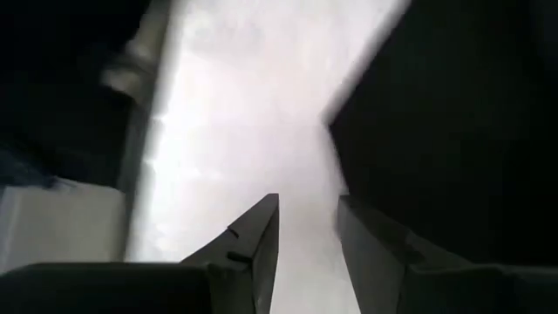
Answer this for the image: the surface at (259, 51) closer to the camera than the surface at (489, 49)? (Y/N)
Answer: N.
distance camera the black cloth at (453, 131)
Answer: 153mm.
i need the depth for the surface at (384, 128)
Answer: 164mm.
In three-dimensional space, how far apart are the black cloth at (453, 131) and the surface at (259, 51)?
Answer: 131mm.
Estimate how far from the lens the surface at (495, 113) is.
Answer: 149mm.
